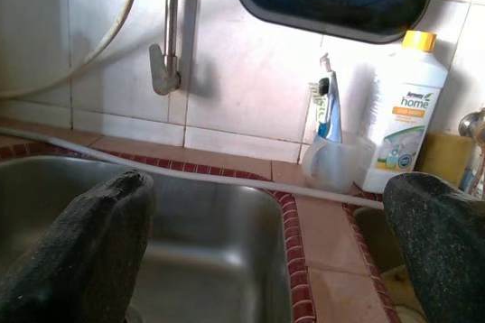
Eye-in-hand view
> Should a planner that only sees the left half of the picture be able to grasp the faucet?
No
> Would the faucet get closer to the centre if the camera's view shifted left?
No
